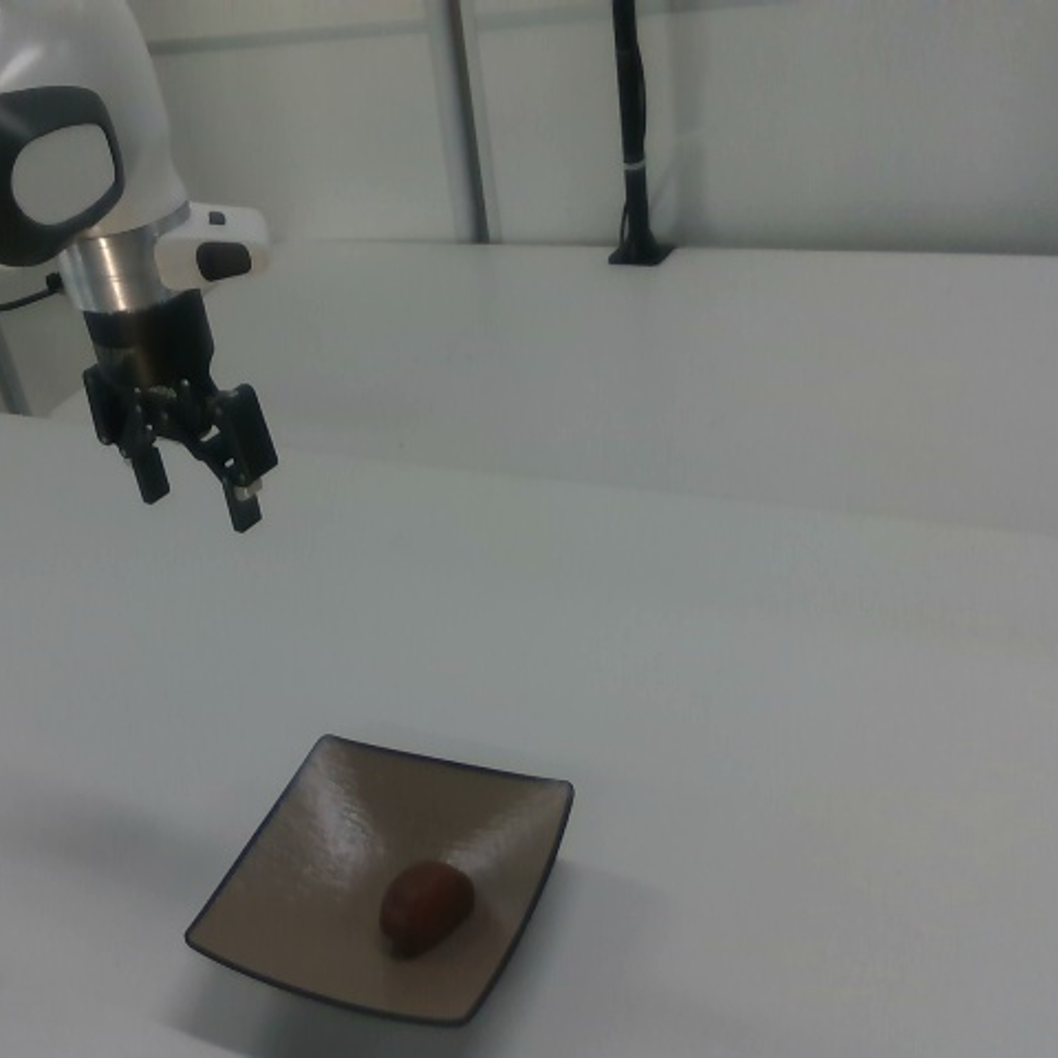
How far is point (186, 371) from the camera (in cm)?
83.8
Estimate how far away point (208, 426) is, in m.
0.874
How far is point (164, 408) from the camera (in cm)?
85.8
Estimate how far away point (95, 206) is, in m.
0.728
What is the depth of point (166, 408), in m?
0.858
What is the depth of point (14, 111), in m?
0.687
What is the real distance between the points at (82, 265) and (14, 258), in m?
0.084
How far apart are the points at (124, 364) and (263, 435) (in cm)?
9.7
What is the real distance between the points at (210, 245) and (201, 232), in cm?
0.9
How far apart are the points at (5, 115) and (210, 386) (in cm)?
22.6
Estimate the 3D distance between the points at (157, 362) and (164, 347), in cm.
1.1
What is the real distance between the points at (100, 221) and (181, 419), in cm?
14.4
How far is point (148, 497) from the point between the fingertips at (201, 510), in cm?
4.5
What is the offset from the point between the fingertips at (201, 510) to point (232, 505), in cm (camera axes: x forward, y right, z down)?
-4.7, 2.6, -0.2
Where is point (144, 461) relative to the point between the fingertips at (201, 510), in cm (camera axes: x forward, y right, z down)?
0.8, -4.1, -3.4
